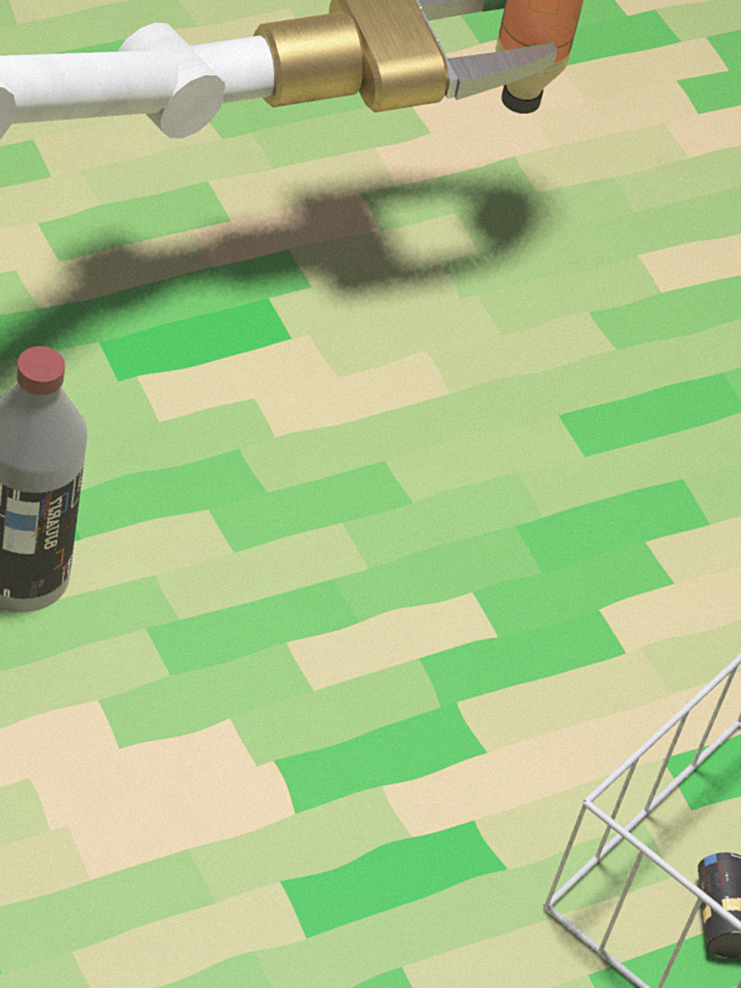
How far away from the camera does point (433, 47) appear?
2.005m

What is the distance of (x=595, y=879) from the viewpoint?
6.196 ft

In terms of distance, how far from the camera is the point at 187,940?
1.811m

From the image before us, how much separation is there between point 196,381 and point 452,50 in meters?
0.450

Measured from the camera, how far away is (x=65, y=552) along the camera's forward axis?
1.928m

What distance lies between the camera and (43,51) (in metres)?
2.319

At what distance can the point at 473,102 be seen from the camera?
2360 mm

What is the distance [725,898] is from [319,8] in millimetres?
909

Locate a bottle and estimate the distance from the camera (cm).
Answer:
[39, 482], 185.1 cm

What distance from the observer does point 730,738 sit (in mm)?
1981

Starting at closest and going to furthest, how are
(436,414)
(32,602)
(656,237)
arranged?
(32,602) → (436,414) → (656,237)

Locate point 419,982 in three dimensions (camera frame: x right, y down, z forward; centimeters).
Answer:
(3.1, 31.0, 181.7)

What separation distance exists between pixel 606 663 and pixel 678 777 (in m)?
0.105

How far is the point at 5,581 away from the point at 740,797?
20.47 inches

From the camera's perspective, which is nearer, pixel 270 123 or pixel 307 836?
pixel 307 836

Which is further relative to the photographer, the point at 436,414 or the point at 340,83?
the point at 436,414

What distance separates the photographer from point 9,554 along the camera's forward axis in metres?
1.908

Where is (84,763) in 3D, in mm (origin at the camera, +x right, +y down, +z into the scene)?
(-188, 177, 1884)
